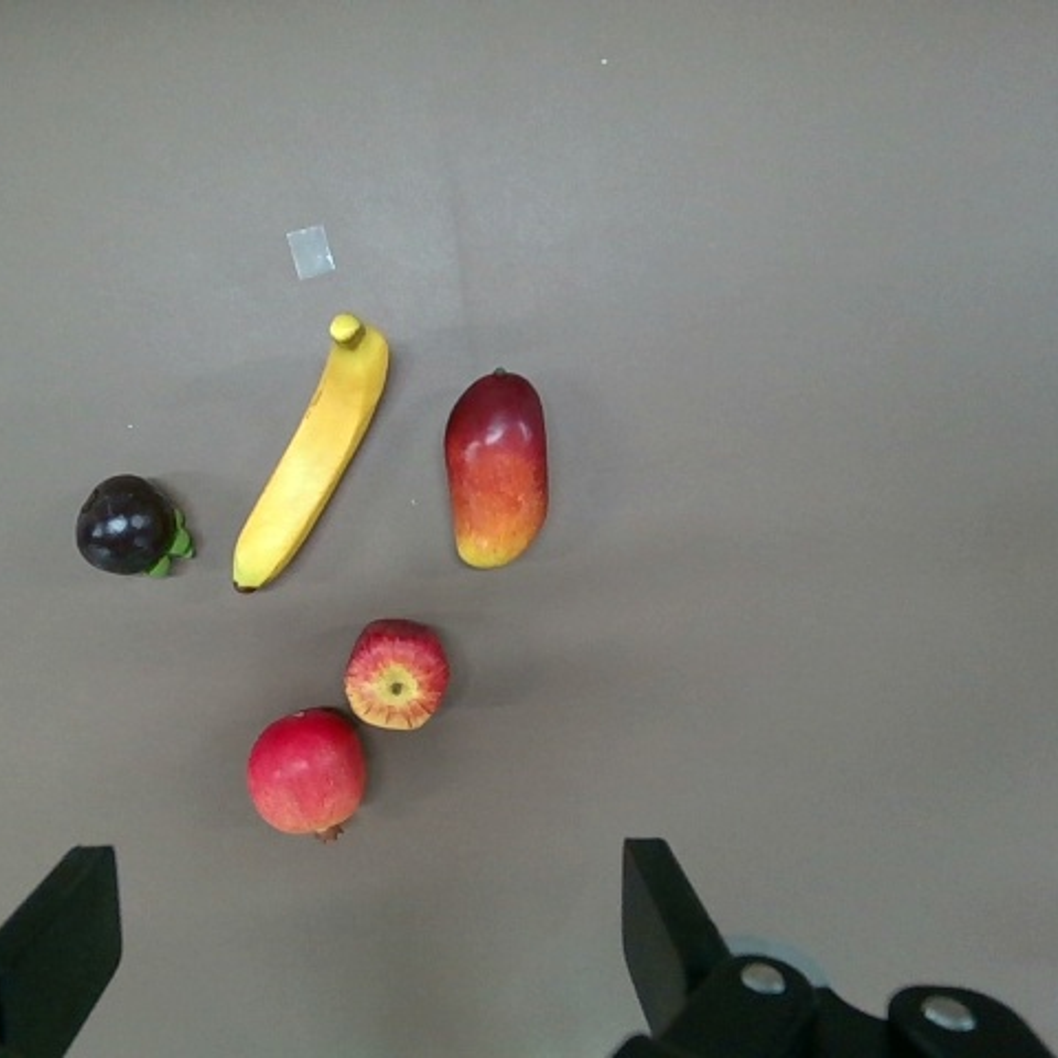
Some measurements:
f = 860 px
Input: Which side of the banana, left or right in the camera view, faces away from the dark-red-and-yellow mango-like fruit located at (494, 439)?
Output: left
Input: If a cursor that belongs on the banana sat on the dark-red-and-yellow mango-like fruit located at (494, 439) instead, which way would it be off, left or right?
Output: right
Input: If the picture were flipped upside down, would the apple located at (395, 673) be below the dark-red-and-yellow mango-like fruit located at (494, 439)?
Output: no
